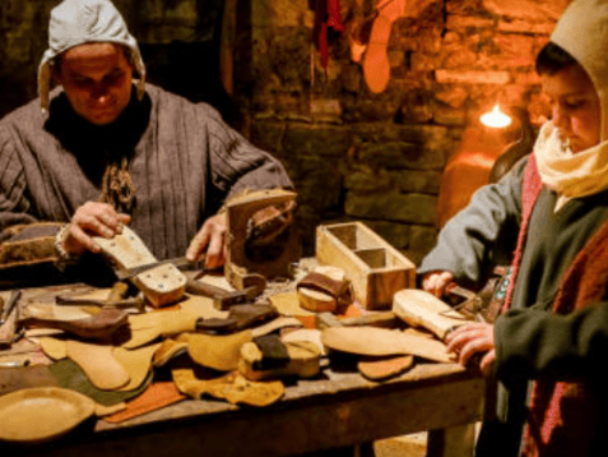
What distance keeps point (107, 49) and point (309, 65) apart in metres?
1.99

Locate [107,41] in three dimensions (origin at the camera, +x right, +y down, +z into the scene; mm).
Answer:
(-762, -726, 2800)

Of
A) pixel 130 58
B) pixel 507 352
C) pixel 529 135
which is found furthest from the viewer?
pixel 529 135

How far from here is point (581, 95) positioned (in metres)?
1.89

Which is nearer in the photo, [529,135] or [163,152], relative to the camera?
[163,152]

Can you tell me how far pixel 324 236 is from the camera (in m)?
2.62

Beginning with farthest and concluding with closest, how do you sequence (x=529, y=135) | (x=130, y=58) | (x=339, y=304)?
1. (x=529, y=135)
2. (x=130, y=58)
3. (x=339, y=304)

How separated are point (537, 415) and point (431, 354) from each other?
38cm

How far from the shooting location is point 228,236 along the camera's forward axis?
8.25ft

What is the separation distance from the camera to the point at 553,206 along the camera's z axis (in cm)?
212

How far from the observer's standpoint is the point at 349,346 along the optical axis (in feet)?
6.61

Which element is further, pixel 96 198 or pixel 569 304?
pixel 96 198

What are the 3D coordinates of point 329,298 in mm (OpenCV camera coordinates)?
(83, 223, 2293)

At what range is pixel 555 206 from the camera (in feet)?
6.95

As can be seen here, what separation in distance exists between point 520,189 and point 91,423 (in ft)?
5.16

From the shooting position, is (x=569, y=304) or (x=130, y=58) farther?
(x=130, y=58)

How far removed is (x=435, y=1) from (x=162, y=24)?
227 centimetres

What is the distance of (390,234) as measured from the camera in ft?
15.6

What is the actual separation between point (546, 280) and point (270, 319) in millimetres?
847

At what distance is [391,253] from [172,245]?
1080 mm

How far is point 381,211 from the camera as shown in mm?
4741

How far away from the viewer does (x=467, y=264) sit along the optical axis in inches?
97.2

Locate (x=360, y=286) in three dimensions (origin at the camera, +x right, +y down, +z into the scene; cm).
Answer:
(18, 19, 234)
